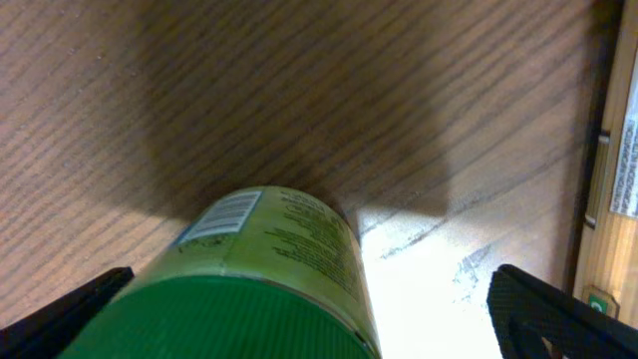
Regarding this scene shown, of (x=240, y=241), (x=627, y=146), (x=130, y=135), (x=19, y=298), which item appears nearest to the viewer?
(x=240, y=241)

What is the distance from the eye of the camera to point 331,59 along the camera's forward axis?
0.349 ft

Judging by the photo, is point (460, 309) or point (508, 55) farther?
point (460, 309)

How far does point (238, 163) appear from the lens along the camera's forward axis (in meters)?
0.12

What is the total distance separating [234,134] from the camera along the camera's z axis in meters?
0.11

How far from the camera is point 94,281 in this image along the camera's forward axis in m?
0.08

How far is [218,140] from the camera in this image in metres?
0.12

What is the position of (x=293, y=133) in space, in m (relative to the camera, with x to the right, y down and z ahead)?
(-0.008, -0.016, 0.113)

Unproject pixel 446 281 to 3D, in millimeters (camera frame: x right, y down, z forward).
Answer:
(51, 40, 126)

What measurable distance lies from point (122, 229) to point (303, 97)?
3.45 inches

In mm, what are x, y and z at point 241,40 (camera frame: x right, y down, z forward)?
(-24, -45, 106)

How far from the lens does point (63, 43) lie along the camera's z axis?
0.357 ft

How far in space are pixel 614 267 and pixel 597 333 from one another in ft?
0.18

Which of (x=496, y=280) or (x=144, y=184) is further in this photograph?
(x=144, y=184)

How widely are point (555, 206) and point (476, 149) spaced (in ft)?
0.12

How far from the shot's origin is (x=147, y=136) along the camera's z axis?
0.379 ft

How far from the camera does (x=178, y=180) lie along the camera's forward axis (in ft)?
0.39

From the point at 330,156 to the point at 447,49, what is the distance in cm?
5.1

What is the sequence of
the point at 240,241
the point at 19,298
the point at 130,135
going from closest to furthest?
the point at 240,241 → the point at 130,135 → the point at 19,298

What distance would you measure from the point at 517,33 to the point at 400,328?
116 millimetres

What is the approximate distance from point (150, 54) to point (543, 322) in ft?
0.45

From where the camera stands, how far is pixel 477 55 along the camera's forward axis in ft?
0.34

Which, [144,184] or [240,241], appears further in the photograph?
[144,184]
